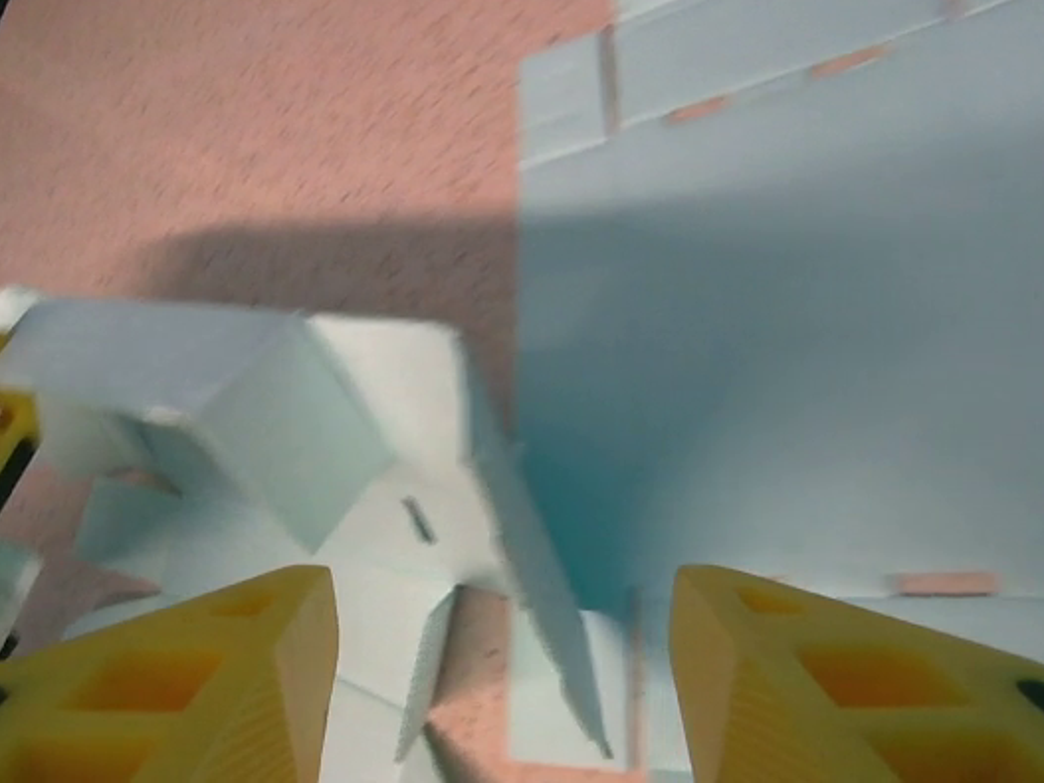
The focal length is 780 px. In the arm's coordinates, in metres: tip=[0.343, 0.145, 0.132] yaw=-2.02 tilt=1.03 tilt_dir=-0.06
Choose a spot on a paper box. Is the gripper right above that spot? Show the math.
Paper box: pixel (805, 288)
Where the gripper would land: (772, 644)
Error right in the image ≈ 0.024 m
Error up in the image ≈ 0.089 m
Image right, in the arm's axes = (cos(yaw), sin(yaw)) = (cos(-2.02), sin(-2.02)) = (-0.434, -0.901)
Image up, in the arm's axes = (-sin(yaw), cos(yaw)) = (0.901, -0.434)
Move = error right · image right + error up · image up = 0.024 · (-0.434, -0.901) + 0.089 · (0.901, -0.434) = (0.070, -0.060) m
New position = tip + move = (0.343, 0.145) + (0.070, -0.060) = (0.413, 0.085) m
Length of the move = √(0.070² + (-0.060)²) = 0.092 m
Lined up (within 0.02 m)? 0.092 ≥ 0.02, so no
